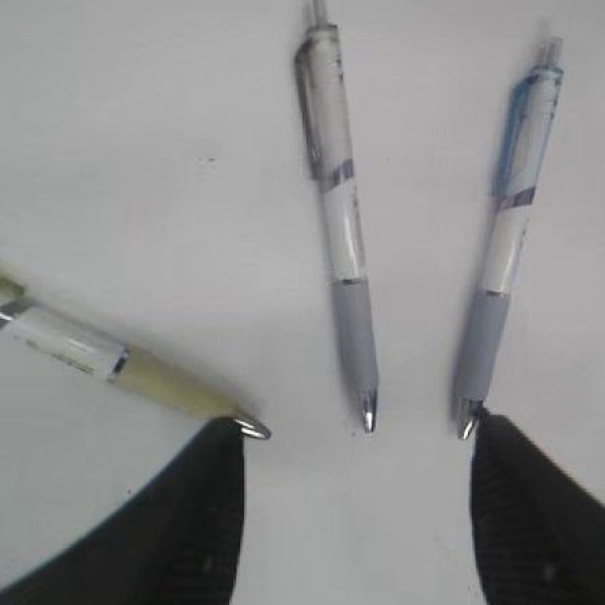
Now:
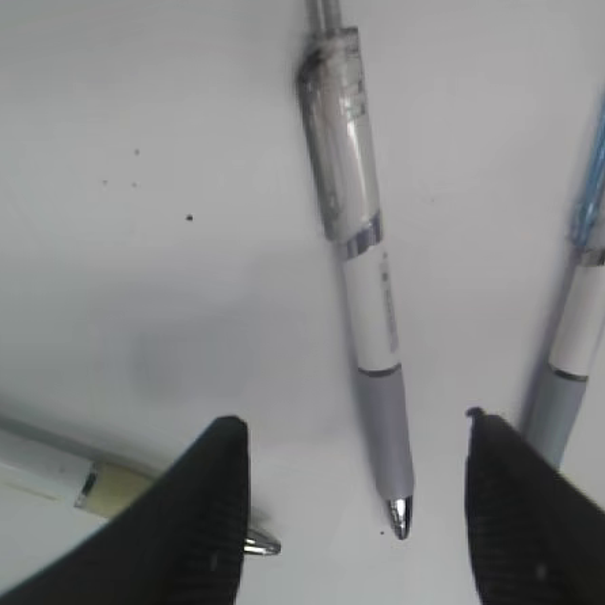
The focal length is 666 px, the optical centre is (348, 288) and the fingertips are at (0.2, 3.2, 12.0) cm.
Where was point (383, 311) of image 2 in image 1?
[354, 231]
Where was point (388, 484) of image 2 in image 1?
[357, 378]
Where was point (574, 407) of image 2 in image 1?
[502, 318]
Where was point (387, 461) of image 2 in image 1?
[356, 358]
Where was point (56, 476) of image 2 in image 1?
[94, 353]
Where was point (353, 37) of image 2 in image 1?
[334, 31]
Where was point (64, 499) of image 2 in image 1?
[99, 372]
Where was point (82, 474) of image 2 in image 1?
[114, 355]
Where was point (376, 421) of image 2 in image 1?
[348, 321]
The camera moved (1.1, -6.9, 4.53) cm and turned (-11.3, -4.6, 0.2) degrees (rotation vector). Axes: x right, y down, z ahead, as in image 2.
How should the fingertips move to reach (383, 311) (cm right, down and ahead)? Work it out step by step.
Same point in image 1: (354, 231)
Lens distortion: small
Without the rotation = (354, 231) rotated by (11.3, 4.6, -0.2) degrees = (409, 94)
Shift in y = 94 - 311 = -217 px
Pixels from centre = 94 - 288 = -194 px
Depth = (focal length × move down - pixels from centre × move ahead) / shift = (666 × (-6.9) - (-194) × 4.53) / (-217) = (-4595.4 - (-878.82)) / (-217) = -3716.58 / (-217) = 17.1 cm
Right of the camera = (x - centre x) × depth / focal length = (383 - 348) × 17.1 / 666 = 0.9 cm
Down from the camera = (y - centre y) × depth / focal length = (311 - 288) × 17.1 / 666 = 0.6 cm
From the fingertips = (right, down, depth) - fingertips = (0.9, 0.6, 17.1) - (0.2, 3.2, 12.0) = (0.7, -2.6, 5.1) cm
Between the fingers? no
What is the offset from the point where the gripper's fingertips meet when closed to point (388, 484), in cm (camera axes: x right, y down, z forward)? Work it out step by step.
Same point in image 1: (357, 378)
Lens distortion: small
Without the rotation = (357, 378) rotated by (11.3, 4.6, -0.2) degrees = (411, 246)
Shift in y = 246 - 484 = -238 px
Pixels from centre = 246 - 288 = -42 px
Depth = (focal length × move down - pixels from centre × move ahead) / shift = (666 × (-6.9) - (-42) × 4.53) / (-238) = (-4595.4 - (-190.26)) / (-238) = -4405.14 / (-238) = 18.5 cm
Right of the camera = (x - centre x) × depth / focal length = (388 - 348) × 18.5 / 666 = 1.1 cm
Down from the camera = (y - centre y) × depth / focal length = (484 - 288) × 18.5 / 666 = 5.4 cm
From the fingertips = (right, down, depth) - fingertips = (1.1, 5.4, 18.5) - (0.2, 3.2, 12.0) = (0.9, 2.2, 6.5) cm
Between the fingers? no
